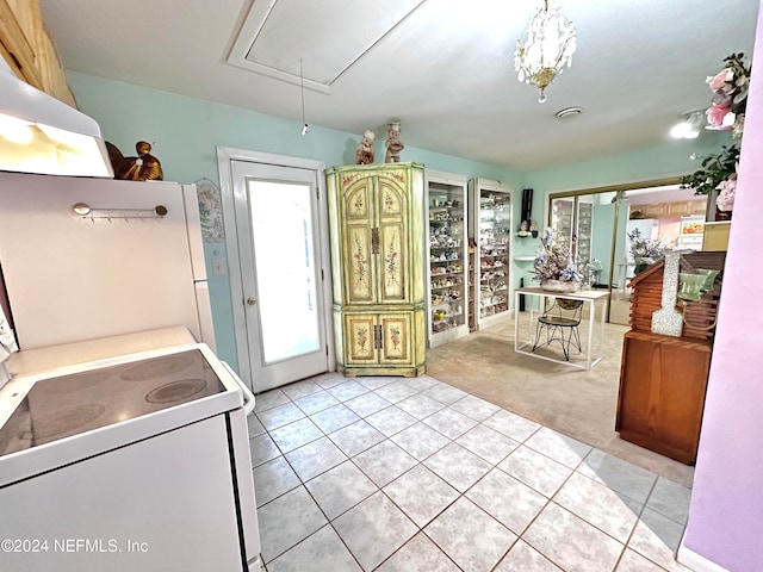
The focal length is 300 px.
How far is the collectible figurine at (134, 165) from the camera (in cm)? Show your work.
Edge pixels: (110, 161), (160, 161)
Physical span ≈ 26.6 cm
Apparent span = 160 - 110 = 50 px
Depth = focal length · physical span / apparent span = 300 · 26.6 / 50 = 159.6 cm
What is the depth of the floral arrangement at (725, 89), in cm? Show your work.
Edge pixels: (732, 53), (721, 130)
Physical span ≈ 31.5 cm
Apparent span = √((732 - 721)² + (130 - 53)²) = 78 px
Depth = focal length · physical span / apparent span = 300 · 31.5 / 78 = 121.2 cm
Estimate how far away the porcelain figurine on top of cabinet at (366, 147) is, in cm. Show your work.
Edge pixels: (366, 130), (365, 164)
Physical span ≈ 31.7 cm
Apparent span = √((366 - 365)² + (164 - 130)²) = 34 px
Depth = focal length · physical span / apparent span = 300 · 31.7 / 34 = 279.7 cm
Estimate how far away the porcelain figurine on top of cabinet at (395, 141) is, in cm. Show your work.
Edge pixels: (394, 120), (394, 162)
Physical span ≈ 39.5 cm
Apparent span = 162 - 120 = 42 px
Depth = focal length · physical span / apparent span = 300 · 39.5 / 42 = 282.1 cm
